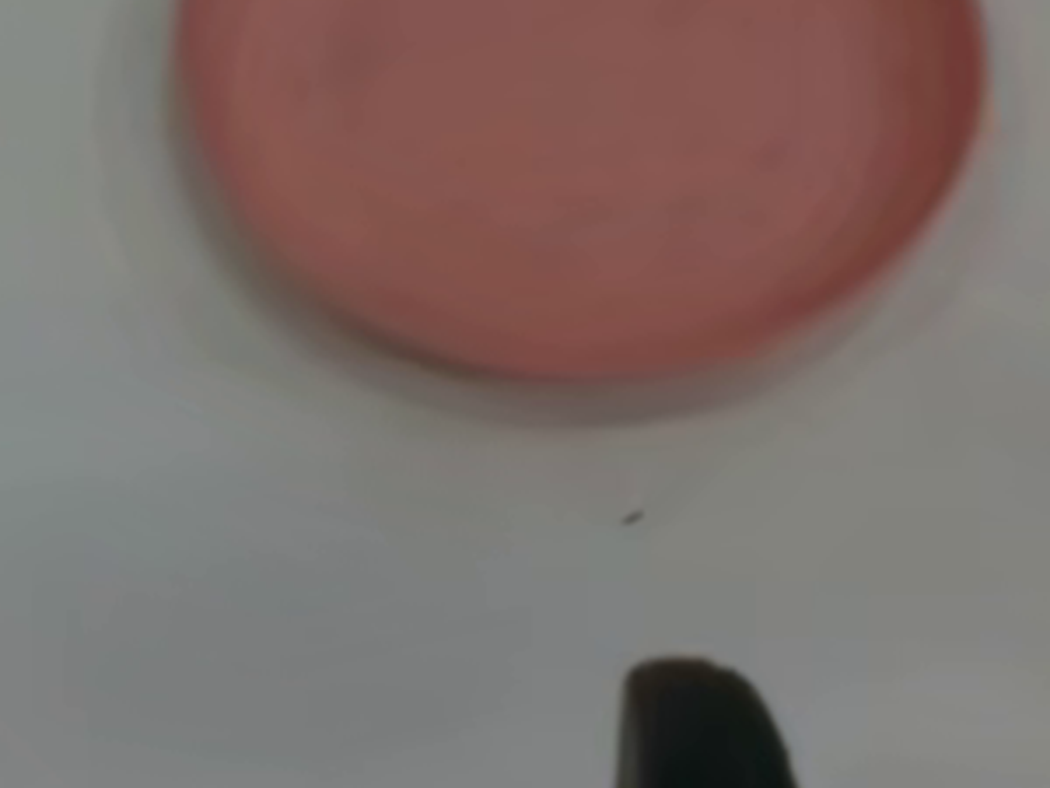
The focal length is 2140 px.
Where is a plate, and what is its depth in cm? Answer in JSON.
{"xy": [586, 50], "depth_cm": 54.5}
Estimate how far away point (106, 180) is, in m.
0.529
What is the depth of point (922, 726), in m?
0.461
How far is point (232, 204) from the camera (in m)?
0.519
